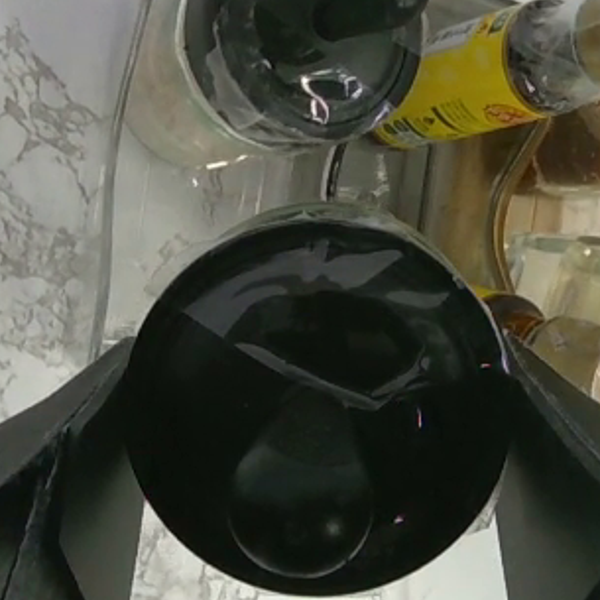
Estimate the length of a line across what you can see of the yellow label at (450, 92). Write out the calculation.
Physical span ≈ 3.8 cm
Endpoints: (437, 33), (461, 137)
Apparent span = sqrt((461 - 437)^2 + (137 - 33)^2) = 107 px
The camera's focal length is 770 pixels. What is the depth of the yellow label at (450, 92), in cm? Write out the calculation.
Distance = focal length * physical span / apparent span = 770 * 3.8 / 107 = 27.3 cm
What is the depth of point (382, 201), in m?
0.342
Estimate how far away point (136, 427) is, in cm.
11.9
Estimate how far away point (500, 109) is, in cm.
25.4
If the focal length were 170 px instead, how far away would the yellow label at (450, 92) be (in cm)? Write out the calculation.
Distance = focal length * physical span / apparent span = 170 * 3.8 / 107 = 6.0 cm
